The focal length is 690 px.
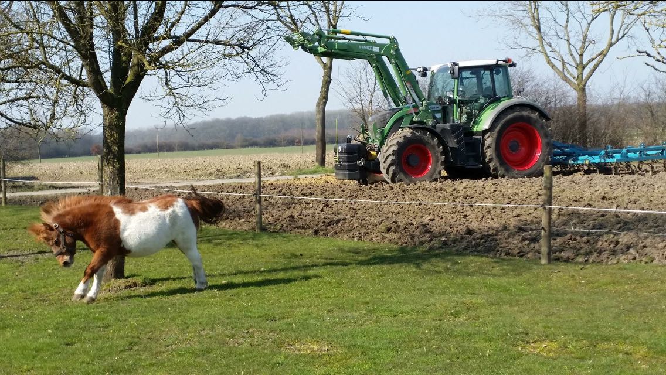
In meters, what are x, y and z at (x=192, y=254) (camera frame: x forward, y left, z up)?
(9.11, 1.86, -0.89)

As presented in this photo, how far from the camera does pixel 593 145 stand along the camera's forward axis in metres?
28.5

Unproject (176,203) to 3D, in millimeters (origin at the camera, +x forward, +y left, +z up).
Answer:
(9086, 2064, -205)

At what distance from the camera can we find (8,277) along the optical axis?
34.0ft

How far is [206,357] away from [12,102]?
31.1 ft

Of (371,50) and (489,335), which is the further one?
(371,50)

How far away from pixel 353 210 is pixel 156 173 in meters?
22.4

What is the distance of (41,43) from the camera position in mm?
8883

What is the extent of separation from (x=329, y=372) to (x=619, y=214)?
822 centimetres

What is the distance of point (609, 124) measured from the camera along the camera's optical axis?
95.7 feet

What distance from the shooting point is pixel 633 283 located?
8.91 meters

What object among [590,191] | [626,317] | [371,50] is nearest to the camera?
[626,317]

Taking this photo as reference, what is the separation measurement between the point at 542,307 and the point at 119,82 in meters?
6.53

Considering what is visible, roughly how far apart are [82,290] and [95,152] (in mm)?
21127

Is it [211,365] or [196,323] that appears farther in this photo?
[196,323]

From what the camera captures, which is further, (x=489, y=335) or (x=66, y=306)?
(x=66, y=306)

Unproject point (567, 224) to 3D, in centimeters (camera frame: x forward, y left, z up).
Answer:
(1203, -411, -65)

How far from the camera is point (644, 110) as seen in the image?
3228 centimetres

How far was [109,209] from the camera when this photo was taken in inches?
346

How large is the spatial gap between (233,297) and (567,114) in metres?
22.8

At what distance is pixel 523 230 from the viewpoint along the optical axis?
12047mm

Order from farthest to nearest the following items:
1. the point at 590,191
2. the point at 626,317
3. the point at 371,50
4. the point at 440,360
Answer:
the point at 371,50
the point at 590,191
the point at 626,317
the point at 440,360

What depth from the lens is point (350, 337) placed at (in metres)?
6.80
